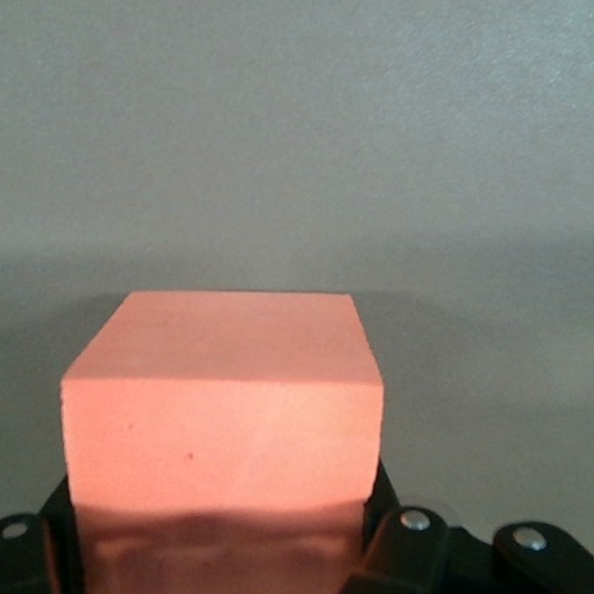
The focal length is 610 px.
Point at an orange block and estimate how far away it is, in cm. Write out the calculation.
Position in the image: (225, 409)
Opposite edges: (66, 451), (378, 451)
Apparent size = 378 - 66 = 312 px
Actual size: about 6.3 cm
Distance from the camera = focal length * actual size / apparent size = 610 * 6.3 / 312 = 12.3 cm
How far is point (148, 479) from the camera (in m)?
0.121
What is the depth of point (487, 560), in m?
0.108
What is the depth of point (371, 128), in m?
0.196
